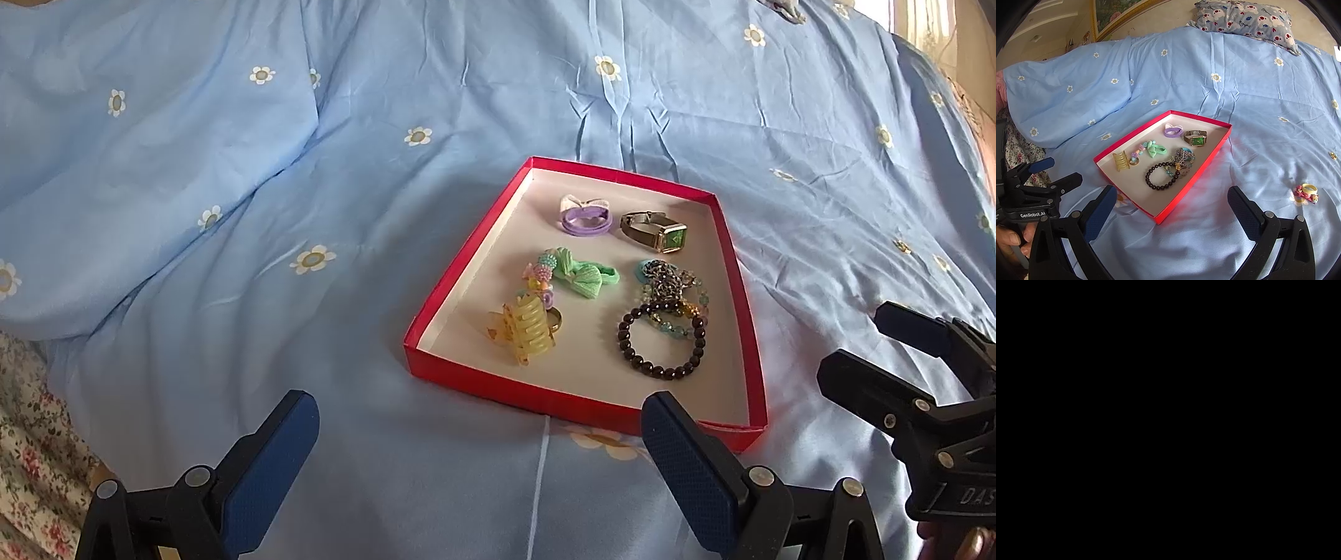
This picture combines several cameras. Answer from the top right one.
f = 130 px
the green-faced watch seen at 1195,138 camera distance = 29.4 centimeters.
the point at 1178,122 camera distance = 40.6 centimeters.
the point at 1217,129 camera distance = 34.4 centimeters.
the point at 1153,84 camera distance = 68.0 centimeters.
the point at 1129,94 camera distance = 75.6 centimeters.
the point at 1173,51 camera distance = 55.3 centimeters.
